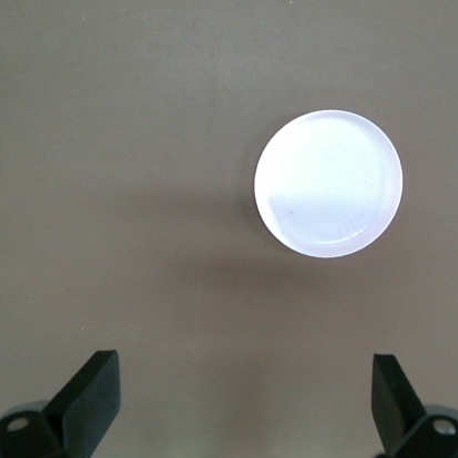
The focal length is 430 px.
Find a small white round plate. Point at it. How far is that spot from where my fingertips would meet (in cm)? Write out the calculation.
Where the fingertips would meet: pixel (249, 363), depth ≈ 16.4 cm
Small white round plate: pixel (328, 172), depth ≈ 54.7 cm
Ahead = object depth - fingertip depth = 54.7 - 16.4 = 38.3 cm
Right of the fingertips ≈ 7.4 cm
Down from the fingertips ≈ -10.4 cm
Total distance = √(ahead² + right² + down²) = √(38.3² + 7.4² + (-10.4)²) = 40.4 cm
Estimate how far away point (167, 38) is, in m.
0.50
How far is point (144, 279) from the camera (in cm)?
56.3
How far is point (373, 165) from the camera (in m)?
0.55
